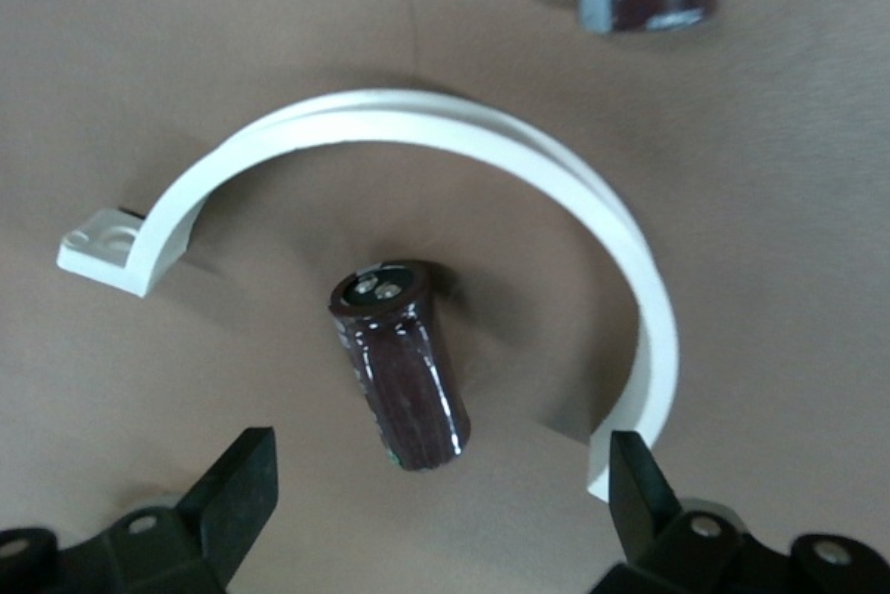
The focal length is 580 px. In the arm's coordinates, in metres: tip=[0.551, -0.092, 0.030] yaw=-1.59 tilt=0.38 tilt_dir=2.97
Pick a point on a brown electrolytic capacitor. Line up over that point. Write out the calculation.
Brown electrolytic capacitor: pixel (399, 366)
Going straight down, the gripper lands at: (447, 425)
Gap right in the image ~ -0.012 m
Gap up in the image ~ 0.026 m
Image right, in the arm's axes = (cos(yaw), sin(yaw)) = (cos(-1.59), sin(-1.59)) = (-0.019, -1.000)
Image up, in the arm's axes = (-sin(yaw), cos(yaw)) = (1.000, -0.019)
Move = gap right * image right + gap up * image up = -0.012 * (-0.019, -1.000) + 0.026 * (1.000, -0.019) = (0.026, 0.012) m
New position = tip + move = (0.551, -0.092) + (0.026, 0.012) = (0.577, -0.080) m
Length of the move = sqrt(0.026**2 + 0.012**2) = 0.029 m
Lined up before moving (within 0.02 m)? 0.029 >= 0.02, so no
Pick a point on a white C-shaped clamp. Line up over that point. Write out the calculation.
White C-shaped clamp: pixel (443, 128)
Going straight down, the gripper lands at: (447, 425)
Gap right in the image ~ 0.003 m
Gap up in the image ~ 0.094 m
Image right, in the arm's axes = (cos(yaw), sin(yaw)) = (cos(-1.59), sin(-1.59)) = (-0.019, -1.000)
Image up, in the arm's axes = (-sin(yaw), cos(yaw)) = (1.000, -0.019)
Move = gap right * image right + gap up * image up = 0.003 * (-0.019, -1.000) + 0.094 * (1.000, -0.019) = (0.094, -0.005) m
New position = tip + move = (0.551, -0.092) + (0.094, -0.005) = (0.645, -0.097) m
Length of the move = sqrt(0.094**2 + (-0.005)**2) = 0.094 m
Lined up before moving (within 0.02 m)? 0.094 >= 0.02, so no
